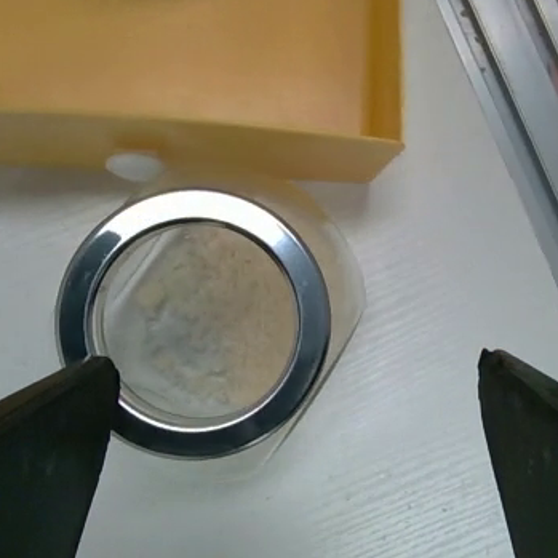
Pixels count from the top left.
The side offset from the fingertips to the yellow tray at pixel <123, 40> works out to 7cm left.
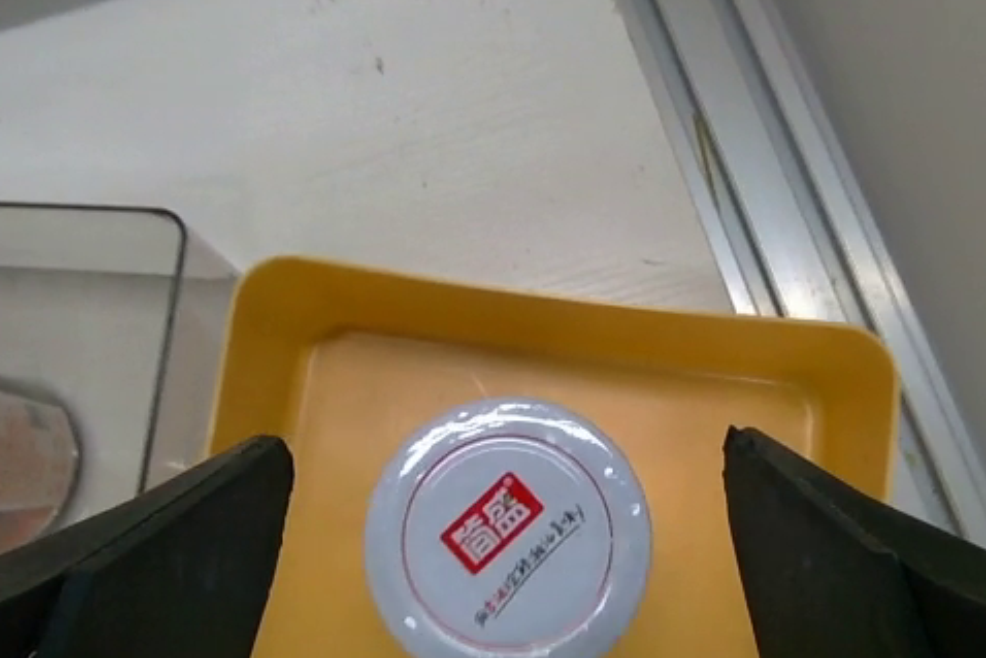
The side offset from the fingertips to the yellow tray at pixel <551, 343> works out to 1cm right.
